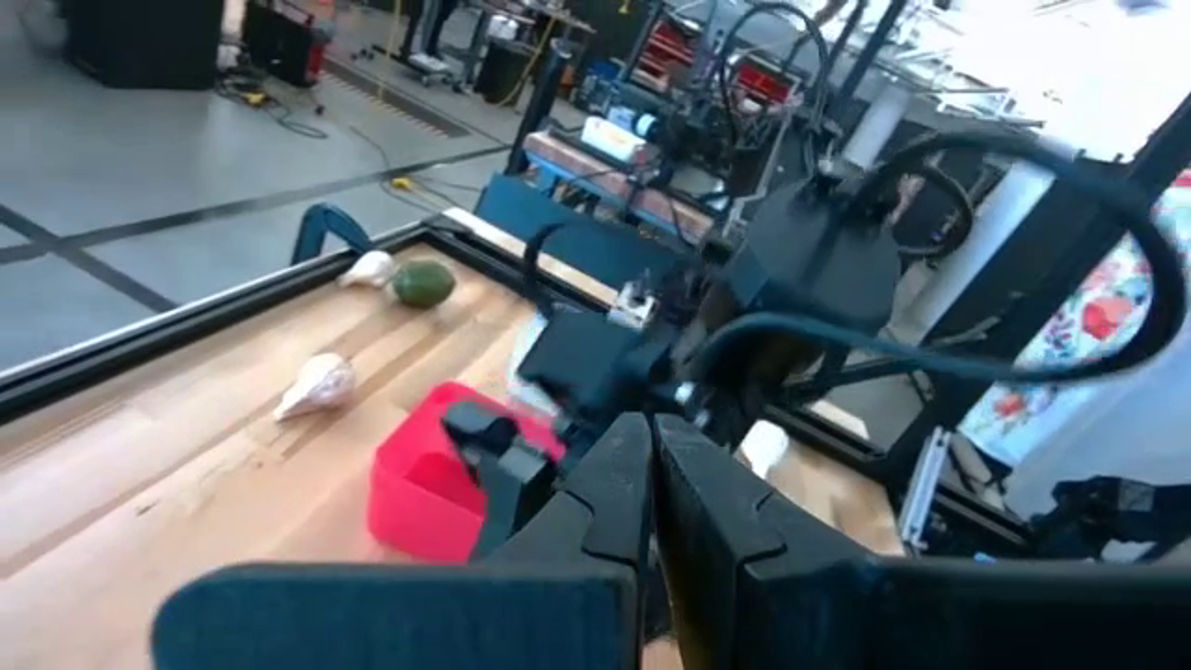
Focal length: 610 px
The distance from the camera to the green fruit seen at (x=423, y=281) is 68.5 cm.
The breadth of the green fruit seen at (x=423, y=281) is about 7.0 cm.
